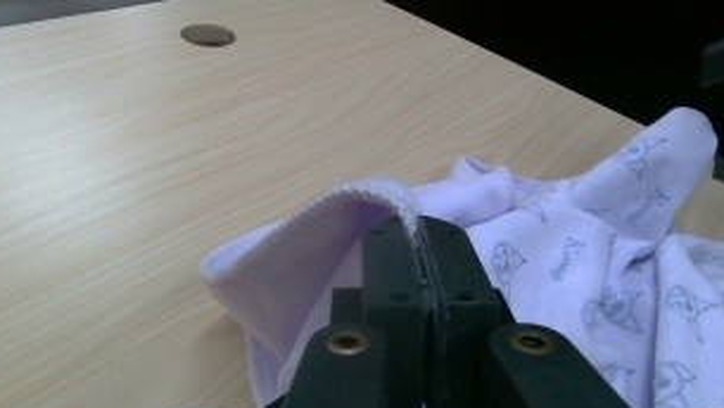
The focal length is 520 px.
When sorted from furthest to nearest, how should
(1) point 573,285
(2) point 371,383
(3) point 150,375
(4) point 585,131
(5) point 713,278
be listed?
(4) point 585,131 → (5) point 713,278 → (1) point 573,285 → (3) point 150,375 → (2) point 371,383

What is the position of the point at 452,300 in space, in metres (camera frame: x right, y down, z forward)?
(0.014, 0.015, 0.078)

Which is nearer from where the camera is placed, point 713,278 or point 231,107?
point 713,278

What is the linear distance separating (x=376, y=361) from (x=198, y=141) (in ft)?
1.05

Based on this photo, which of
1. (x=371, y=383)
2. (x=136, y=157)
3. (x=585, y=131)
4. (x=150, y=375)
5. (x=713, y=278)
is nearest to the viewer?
(x=371, y=383)

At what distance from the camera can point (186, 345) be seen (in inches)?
9.29

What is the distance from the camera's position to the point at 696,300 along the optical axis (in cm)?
26.1

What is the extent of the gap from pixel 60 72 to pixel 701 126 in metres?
0.44

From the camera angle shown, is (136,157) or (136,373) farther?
(136,157)

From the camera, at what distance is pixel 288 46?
49.4cm

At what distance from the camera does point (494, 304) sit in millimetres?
77

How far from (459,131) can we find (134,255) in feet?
0.90

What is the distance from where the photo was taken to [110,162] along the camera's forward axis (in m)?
0.32

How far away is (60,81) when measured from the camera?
38.1 centimetres

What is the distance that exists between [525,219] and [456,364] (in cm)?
20.7

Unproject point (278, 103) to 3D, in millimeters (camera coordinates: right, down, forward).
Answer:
(-66, -80, 415)

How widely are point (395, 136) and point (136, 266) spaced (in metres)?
0.22

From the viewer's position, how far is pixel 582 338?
236mm

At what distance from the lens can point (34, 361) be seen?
216 mm

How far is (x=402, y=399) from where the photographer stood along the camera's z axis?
0.08 meters

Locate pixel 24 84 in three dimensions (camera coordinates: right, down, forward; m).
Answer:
(-0.241, -0.086, 0.370)

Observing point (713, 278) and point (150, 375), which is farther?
point (713, 278)

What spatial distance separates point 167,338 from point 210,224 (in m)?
0.08
